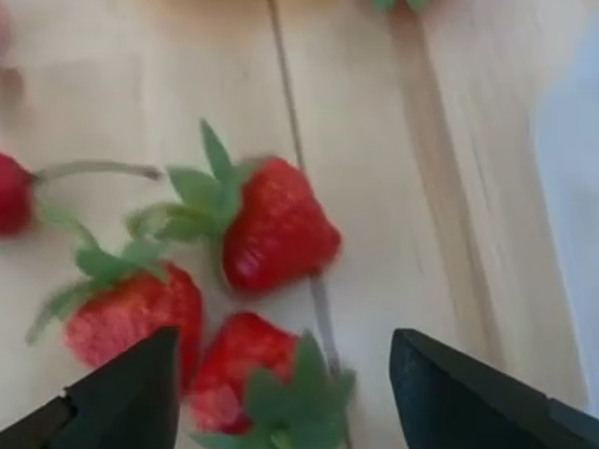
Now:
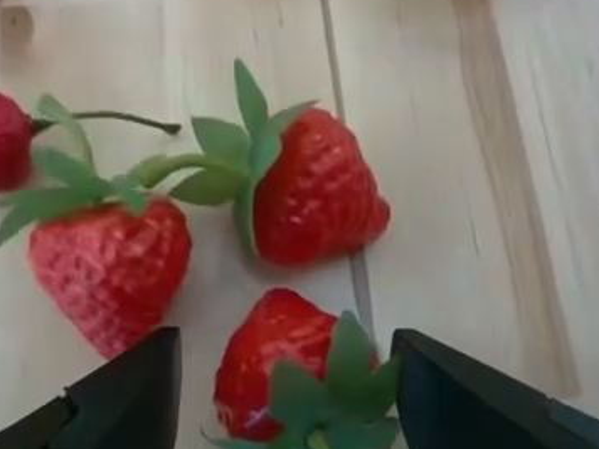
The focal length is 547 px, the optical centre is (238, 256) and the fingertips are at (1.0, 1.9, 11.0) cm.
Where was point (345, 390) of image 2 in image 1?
[305, 396]
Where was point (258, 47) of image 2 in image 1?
[223, 96]
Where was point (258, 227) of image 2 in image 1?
[227, 262]
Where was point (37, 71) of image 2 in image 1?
[30, 125]
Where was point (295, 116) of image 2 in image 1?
[254, 169]
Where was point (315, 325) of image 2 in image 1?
[278, 342]
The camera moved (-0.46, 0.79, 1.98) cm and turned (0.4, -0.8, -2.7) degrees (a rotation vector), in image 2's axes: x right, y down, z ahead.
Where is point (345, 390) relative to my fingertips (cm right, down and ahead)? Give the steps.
Same point in image 1: (305, 396)
Lens distortion: small
Without the rotation = (305, 396) rotated by (-0.4, 0.8, 2.7) degrees = (306, 404)
Parallax in x = 306 − 345 = -39 px
Pixels from centre = 306 − 238 = 68 px
Depth = (focal length × move right − pixels from centre × move ahead) ÷ parallax = (547 × (-0.46) − 68 × 1.98) ÷ (-39) = (-251.62 − 134.64) ÷ (-39) = -386.26 ÷ (-39) = 9.9 cm
Right of the camera = (x − centre x) × depth ÷ focal length = (345 − 238) × 9.9 ÷ 547 = 1.9 cm
Down from the camera = (y − centre y) × depth ÷ focal length = (390 − 256) × 9.9 ÷ 547 = 2.4 cm
Offset = (right, down, depth) − fingertips = (1.9, 2.4, 9.9) − (1.0, 1.9, 11.0) = (0.9, 0.5, -1.1) cm
Between the fingers? yes
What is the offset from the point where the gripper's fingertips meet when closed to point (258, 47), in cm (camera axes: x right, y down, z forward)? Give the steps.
Same point in image 1: (223, 96)
Lens distortion: small
Without the rotation = (223, 96) rotated by (-0.4, 0.8, 2.7) degrees = (238, 100)
Parallax in y = 100 − 47 = 53 px
Pixels from centre = 100 − 256 = -156 px
Depth = (focal length × move down − pixels from centre × move ahead) ÷ parallax = (547 × 0.79 − (-156) × 1.98) ÷ 53 = (432.13 − (-308.88)) ÷ 53 = 741.01 ÷ 53 = 14.0 cm
Right of the camera = (x − centre x) × depth ÷ focal length = (258 − 238) × 14.0 ÷ 547 = 0.5 cm
Down from the camera = (y − centre y) × depth ÷ focal length = (47 − 256) × 14.0 ÷ 547 = -5.3 cm
Offset = (right, down, depth) − fingertips = (0.5, -5.3, 14.0) − (1.0, 1.9, 11.0) = (-0.5, -7.2, 3.0) cm
Between the fingers? no
